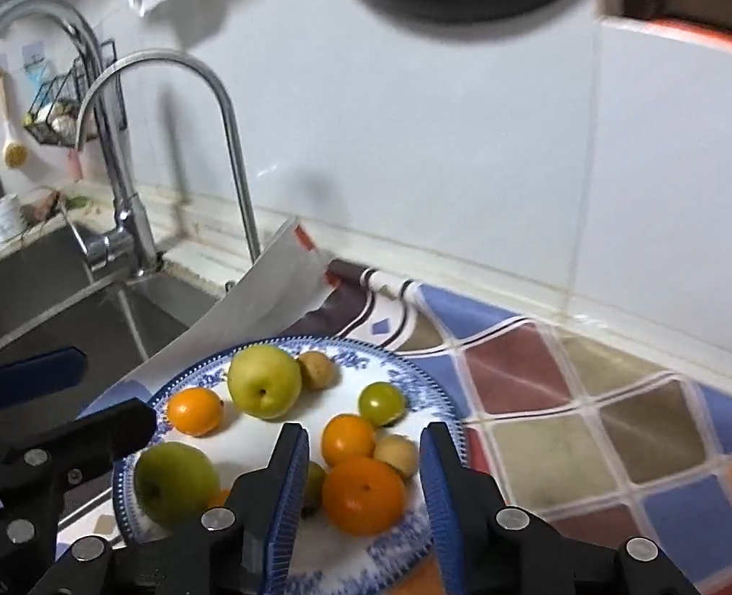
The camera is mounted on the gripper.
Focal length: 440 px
true distance the surface at (47, 421) to the blue-and-white patterned plate seen at (344, 583): 12 inches
camera-to-surface at (517, 12) distance: 8 inches
the blue-and-white patterned plate seen at (344, 583) range from camera: 7 inches
closer one (the surface at (227, 361), the surface at (569, 526)): the surface at (569, 526)
Euclidean distance the surface at (297, 298) to the surface at (517, 12): 11 inches
the surface at (321, 402) vs the surface at (297, 298) farther: the surface at (297, 298)
the surface at (352, 567) / the surface at (569, 526) distance: 5 inches
the surface at (47, 421) distance from lens: 12 inches
